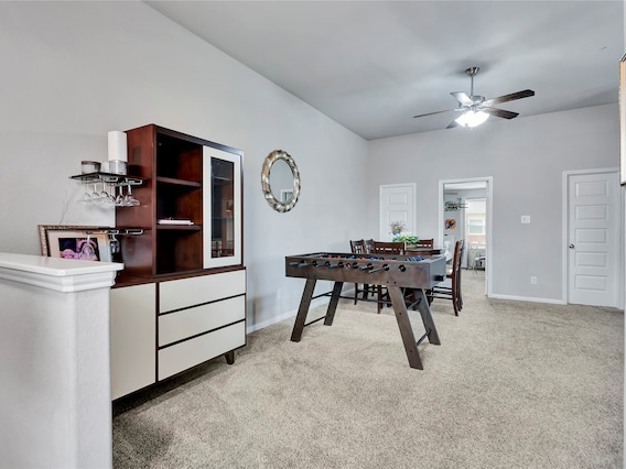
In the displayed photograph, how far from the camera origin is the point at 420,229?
20.0 ft

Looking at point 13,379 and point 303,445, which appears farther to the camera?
point 303,445

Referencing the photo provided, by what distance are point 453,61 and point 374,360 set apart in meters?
3.04

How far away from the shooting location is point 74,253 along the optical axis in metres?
2.03

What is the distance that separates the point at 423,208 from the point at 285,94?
3250 mm

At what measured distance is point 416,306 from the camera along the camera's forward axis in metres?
3.42

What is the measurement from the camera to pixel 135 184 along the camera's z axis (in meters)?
2.16

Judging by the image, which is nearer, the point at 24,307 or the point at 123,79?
the point at 24,307

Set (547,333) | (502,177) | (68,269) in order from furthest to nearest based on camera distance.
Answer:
(502,177), (547,333), (68,269)

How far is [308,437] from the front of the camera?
1.76 m

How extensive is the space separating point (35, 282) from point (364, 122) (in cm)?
511

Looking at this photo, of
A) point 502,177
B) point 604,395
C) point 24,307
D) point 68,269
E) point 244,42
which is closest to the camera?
point 68,269

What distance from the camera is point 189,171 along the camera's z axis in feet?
8.36

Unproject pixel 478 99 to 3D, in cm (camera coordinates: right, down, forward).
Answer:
(174, -142, 359)

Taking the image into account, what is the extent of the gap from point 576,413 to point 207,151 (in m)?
2.94

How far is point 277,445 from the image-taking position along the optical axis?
66.7 inches

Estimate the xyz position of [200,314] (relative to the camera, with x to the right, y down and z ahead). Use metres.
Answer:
(-0.79, 0.56, 2.33)

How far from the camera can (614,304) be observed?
15.9ft

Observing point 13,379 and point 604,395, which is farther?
point 604,395

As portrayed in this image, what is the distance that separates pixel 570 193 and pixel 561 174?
0.99 ft

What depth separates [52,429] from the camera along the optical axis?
1.06 metres

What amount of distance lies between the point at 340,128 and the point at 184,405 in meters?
4.64

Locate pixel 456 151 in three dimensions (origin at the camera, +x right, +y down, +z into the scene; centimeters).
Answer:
(243, -141, 579)
